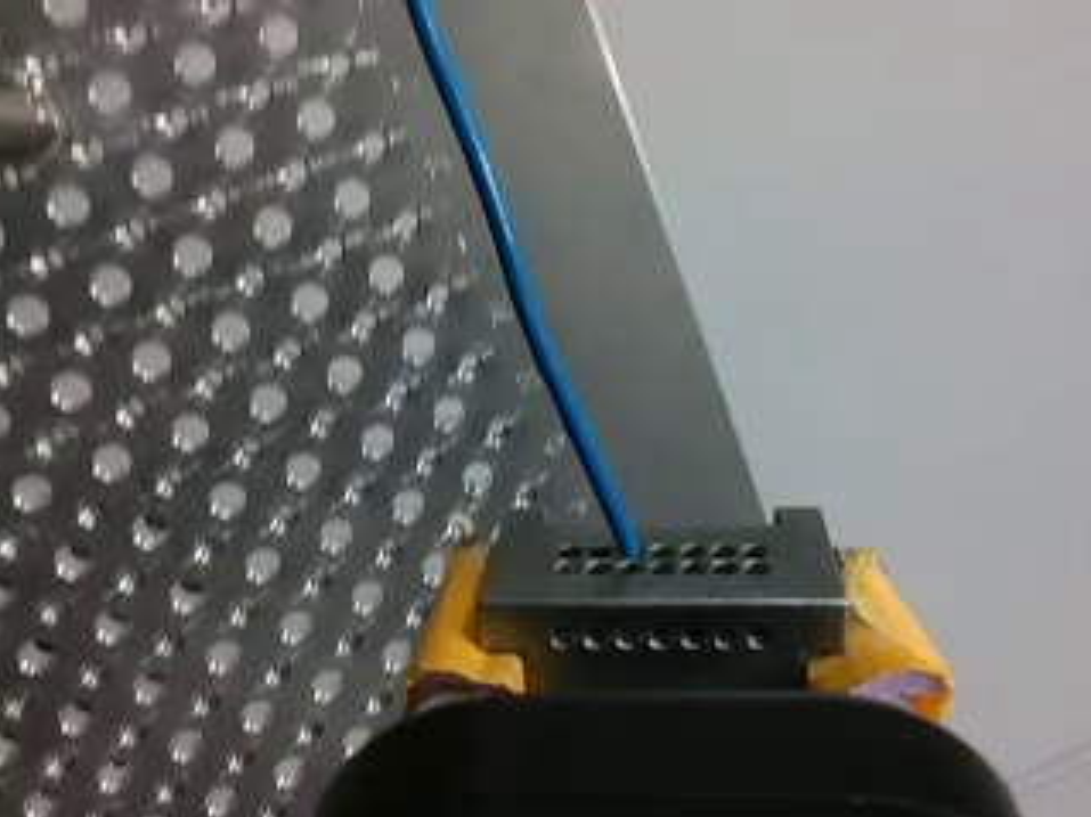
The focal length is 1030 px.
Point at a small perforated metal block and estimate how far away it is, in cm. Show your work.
Position in the image: (706, 613)
Opposite edges: (483, 599), (846, 599)
Size in pixels = 846 − 483 = 363 px
Actual size ≈ 4.0 cm
Distance from the camera = focal length × actual size ÷ size in pixels = 1030 × 4.0 ÷ 363 = 11.3 cm
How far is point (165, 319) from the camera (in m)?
0.250
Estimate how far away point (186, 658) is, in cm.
27.3
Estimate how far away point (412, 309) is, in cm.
26.2
